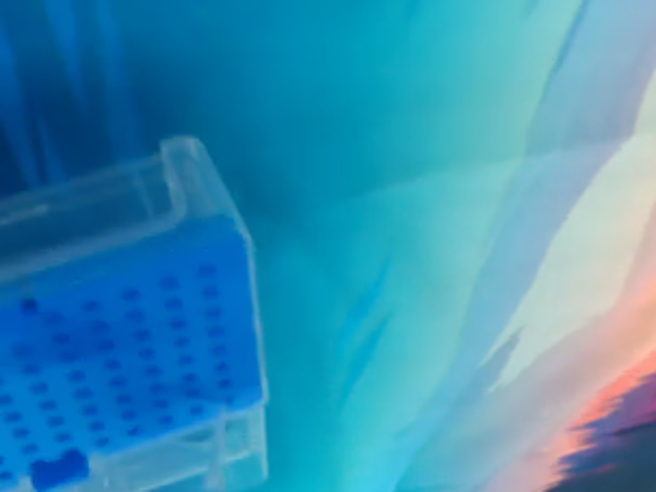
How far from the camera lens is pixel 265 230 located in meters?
0.278

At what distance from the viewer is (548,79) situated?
0.904 feet

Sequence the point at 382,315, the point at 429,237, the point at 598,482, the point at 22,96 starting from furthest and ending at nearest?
the point at 598,482 > the point at 382,315 > the point at 429,237 > the point at 22,96

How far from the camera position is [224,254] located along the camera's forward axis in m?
0.221

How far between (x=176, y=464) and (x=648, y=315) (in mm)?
201

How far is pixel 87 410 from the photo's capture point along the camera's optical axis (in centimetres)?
24.8

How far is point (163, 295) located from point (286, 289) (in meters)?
0.083

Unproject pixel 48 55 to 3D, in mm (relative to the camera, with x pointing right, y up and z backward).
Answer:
(-60, 41, -206)

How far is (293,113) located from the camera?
24.8 cm

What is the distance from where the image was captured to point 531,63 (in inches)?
10.55

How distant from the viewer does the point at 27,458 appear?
25.4 cm

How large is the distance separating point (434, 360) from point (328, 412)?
0.045 metres

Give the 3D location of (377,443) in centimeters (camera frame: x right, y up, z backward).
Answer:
(2.1, -8.2, -40.8)

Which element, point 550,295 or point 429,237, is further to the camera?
point 550,295

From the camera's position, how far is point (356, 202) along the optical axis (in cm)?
28.4

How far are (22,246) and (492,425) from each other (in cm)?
26.9

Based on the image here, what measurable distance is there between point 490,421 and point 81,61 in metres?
0.282

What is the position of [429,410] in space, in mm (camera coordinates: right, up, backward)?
(42, -67, -403)

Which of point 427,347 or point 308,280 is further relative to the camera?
point 427,347

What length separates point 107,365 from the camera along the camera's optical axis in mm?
236

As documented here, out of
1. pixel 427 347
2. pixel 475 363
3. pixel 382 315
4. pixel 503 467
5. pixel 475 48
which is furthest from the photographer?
pixel 503 467

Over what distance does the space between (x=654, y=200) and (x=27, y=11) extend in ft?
0.756

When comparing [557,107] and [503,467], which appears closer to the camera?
[557,107]
